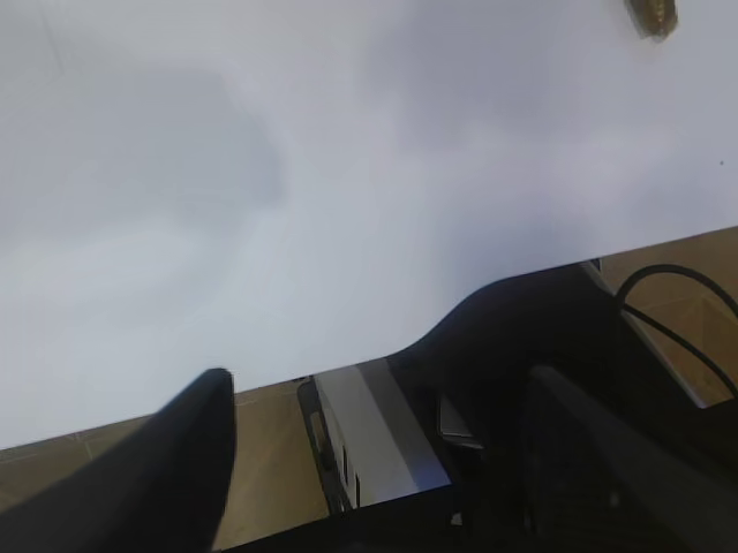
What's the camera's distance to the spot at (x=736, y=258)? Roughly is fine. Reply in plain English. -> Maybe 123cm.
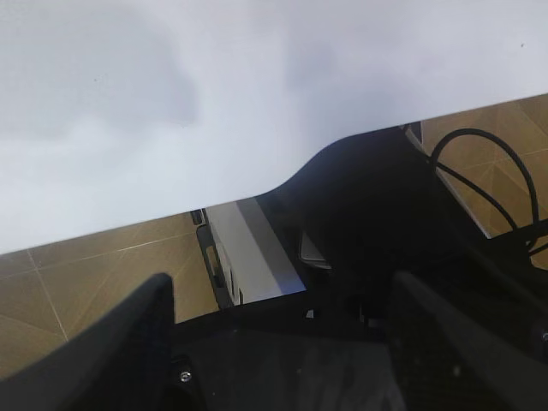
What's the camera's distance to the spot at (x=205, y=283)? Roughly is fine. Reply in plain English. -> Maybe 118cm.
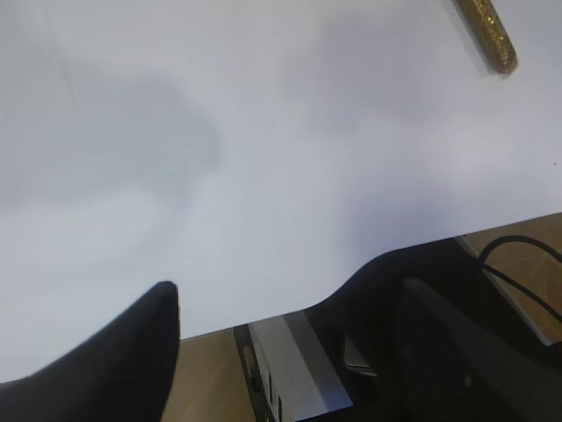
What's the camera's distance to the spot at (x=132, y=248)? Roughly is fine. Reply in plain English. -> Maybe 24cm.
